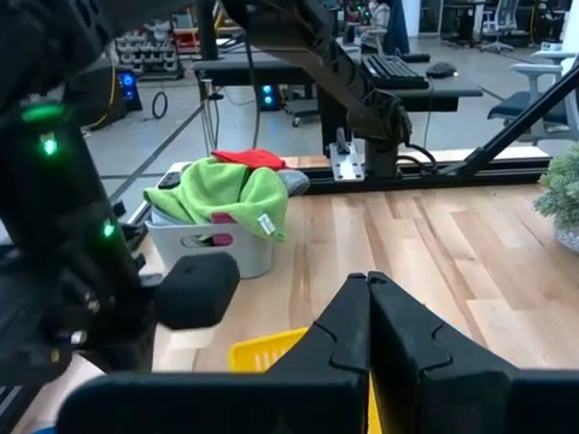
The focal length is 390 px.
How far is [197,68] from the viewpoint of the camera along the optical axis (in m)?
1.079

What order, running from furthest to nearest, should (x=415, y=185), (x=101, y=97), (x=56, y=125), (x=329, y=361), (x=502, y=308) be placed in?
(x=101, y=97)
(x=415, y=185)
(x=502, y=308)
(x=56, y=125)
(x=329, y=361)

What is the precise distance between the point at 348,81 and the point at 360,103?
0.059 meters

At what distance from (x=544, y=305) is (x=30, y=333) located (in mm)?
430

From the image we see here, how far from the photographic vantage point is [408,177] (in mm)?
638

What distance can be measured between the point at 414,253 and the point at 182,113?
13.825 feet

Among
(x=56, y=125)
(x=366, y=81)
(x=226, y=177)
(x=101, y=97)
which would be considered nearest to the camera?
(x=56, y=125)

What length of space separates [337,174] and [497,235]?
0.911 feet

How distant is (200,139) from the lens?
360.9 cm

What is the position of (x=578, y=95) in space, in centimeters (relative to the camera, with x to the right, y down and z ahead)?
(148.2, -62.4, 184.8)

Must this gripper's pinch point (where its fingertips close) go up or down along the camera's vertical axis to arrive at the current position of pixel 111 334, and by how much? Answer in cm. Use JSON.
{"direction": "down", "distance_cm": 5.7}

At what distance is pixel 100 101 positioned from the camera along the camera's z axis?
12.871ft

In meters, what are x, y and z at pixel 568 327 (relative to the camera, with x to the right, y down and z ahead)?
(0.273, 0.108, 0.351)

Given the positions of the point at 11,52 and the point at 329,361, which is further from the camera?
the point at 11,52

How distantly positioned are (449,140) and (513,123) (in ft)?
7.312

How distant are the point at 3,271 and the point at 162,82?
5.459 metres

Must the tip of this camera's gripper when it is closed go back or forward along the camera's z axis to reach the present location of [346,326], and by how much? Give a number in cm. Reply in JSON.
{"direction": "back", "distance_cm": 3.5}

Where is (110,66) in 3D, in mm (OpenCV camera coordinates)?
(-1725, -1462, 3995)

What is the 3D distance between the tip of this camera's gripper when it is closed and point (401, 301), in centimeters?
2.4

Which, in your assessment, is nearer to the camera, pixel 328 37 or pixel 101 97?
pixel 328 37

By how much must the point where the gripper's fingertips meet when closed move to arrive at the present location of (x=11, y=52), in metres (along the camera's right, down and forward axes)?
(-0.151, -0.097, 0.089)

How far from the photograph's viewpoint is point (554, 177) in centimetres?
41.7

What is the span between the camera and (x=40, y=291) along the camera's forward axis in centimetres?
21.4

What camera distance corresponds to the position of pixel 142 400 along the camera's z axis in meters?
0.037

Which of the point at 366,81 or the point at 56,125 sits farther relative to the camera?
the point at 366,81

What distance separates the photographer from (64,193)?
0.233m

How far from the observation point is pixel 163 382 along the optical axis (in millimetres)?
36
